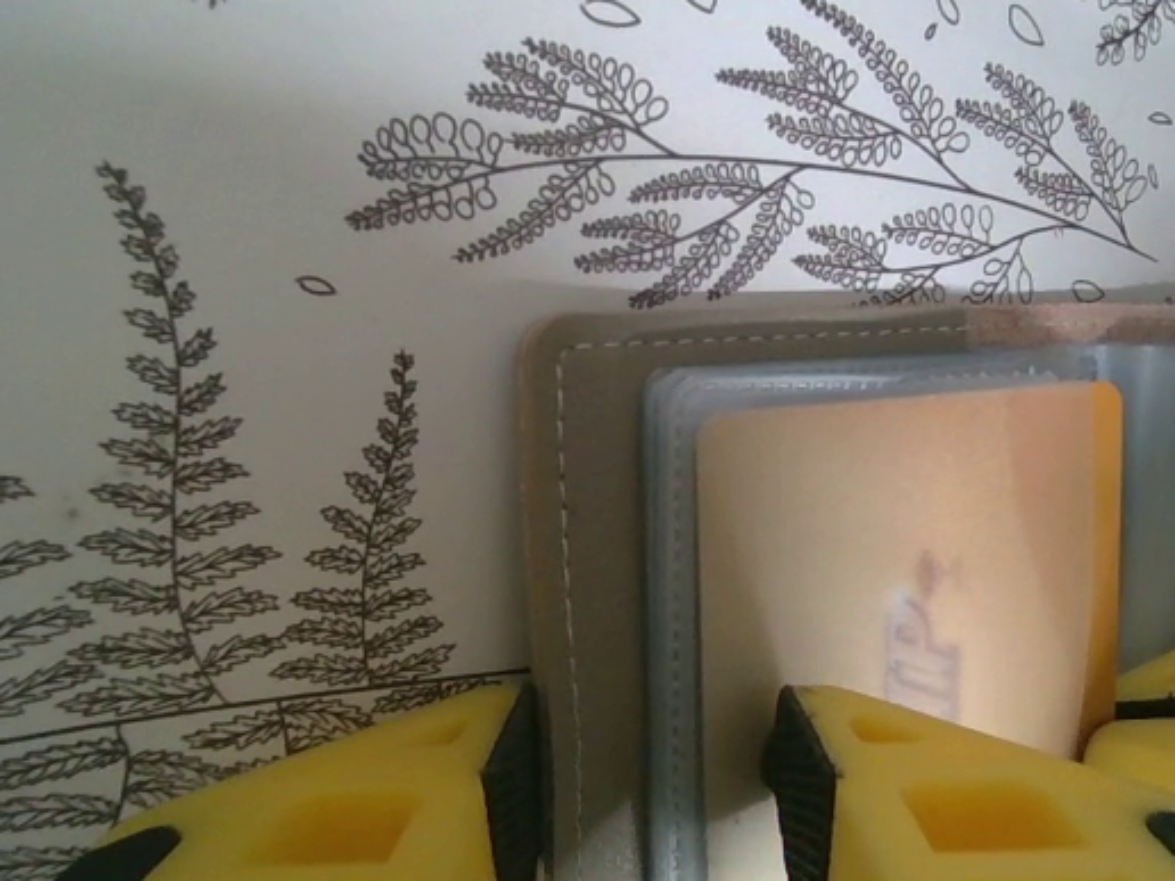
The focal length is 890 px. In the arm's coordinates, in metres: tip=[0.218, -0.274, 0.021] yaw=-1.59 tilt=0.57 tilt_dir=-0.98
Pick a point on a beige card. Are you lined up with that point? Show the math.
Beige card: at (911, 538)
Spot straight below the gripper: (662, 726)
Offset right in the image ≈ 0.030 m
Offset up in the image ≈ 0.018 m
Image right, in the arm's axes = (cos(yaw), sin(yaw)) = (cos(-1.59), sin(-1.59)) = (-0.019, -1.000)
Image up, in the arm's axes = (-sin(yaw), cos(yaw)) = (1.000, -0.019)
Move = offset right × image right + offset up × image up = 0.030 × (-0.019, -1.000) + 0.018 × (1.000, -0.019) = (0.017, -0.030) m
Target = tip + move = (0.218, -0.274) + (0.017, -0.030) = (0.235, -0.304) m
Distance to move = √(0.017² + (-0.030)²) = 0.034 m
Lined up (within 0.02 m)? 0.034 ≥ 0.02, so no
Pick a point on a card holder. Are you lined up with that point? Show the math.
Card holder: at (581, 538)
Spot straight below the gripper: (662, 726)
Offset right in the image ≈ -0.008 m
Offset up in the image ≈ 0.022 m
Image right, in the arm's axes = (cos(yaw), sin(yaw)) = (cos(-1.59), sin(-1.59)) = (-0.019, -1.000)
Image up, in the arm's axes = (-sin(yaw), cos(yaw)) = (1.000, -0.019)
Move = offset right × image right + offset up × image up = -0.008 × (-0.019, -1.000) + 0.022 × (1.000, -0.019) = (0.022, 0.008) m
Target = tip + move = (0.218, -0.274) + (0.022, 0.008) = (0.240, -0.266) m
Distance to move = √(0.022² + 0.008²) = 0.023 m
Lined up (within 0.02 m)? 0.023 ≥ 0.02, so no
